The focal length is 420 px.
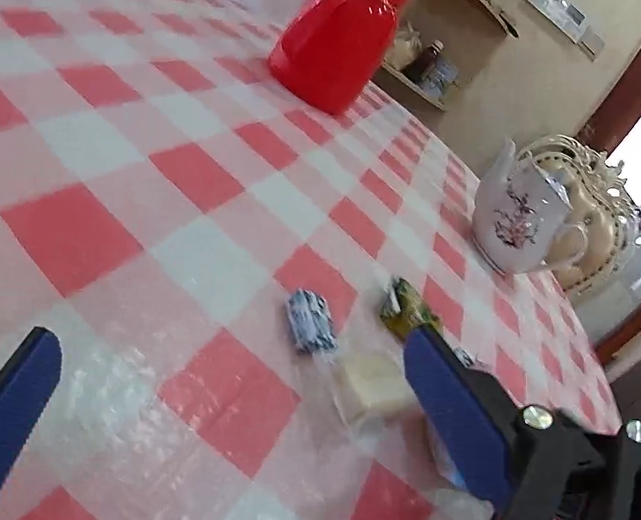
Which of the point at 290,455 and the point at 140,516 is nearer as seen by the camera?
the point at 140,516

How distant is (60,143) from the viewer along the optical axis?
204 millimetres

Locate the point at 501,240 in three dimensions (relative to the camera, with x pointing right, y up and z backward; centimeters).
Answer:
(24.2, 1.9, -52.2)

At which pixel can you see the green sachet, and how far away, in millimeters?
(406, 310), 293 millimeters

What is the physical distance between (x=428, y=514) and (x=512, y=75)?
4.636ft

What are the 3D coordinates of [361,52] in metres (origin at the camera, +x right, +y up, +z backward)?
(0.062, 0.260, -0.488)

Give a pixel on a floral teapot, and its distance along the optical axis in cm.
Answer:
[515,221], 51.1 cm

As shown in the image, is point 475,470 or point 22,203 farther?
point 22,203

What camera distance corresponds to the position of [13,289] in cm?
13.8

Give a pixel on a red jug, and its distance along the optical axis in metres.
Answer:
(338, 37), 0.469 metres

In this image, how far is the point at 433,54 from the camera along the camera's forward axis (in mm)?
1147

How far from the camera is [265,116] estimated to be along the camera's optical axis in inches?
16.02

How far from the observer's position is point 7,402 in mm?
72

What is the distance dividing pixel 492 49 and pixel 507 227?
1.016 meters

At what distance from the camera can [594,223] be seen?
114.5cm

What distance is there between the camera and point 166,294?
193 millimetres

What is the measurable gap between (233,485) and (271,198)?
0.212 meters

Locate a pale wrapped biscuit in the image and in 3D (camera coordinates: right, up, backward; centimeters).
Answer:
[371,381], at (3.0, -6.6, -22.2)

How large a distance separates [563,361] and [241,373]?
0.530 m

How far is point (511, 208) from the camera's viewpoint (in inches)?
20.36

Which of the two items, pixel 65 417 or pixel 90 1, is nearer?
pixel 65 417
